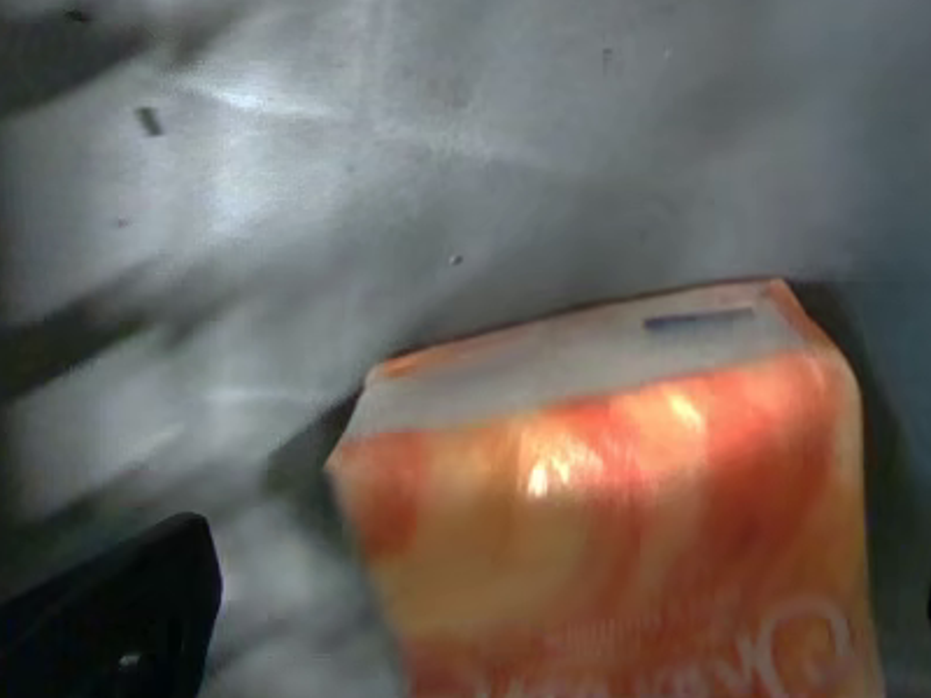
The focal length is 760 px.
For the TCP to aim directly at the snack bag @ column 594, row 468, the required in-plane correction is 0.3 cm right and 2.3 cm up.
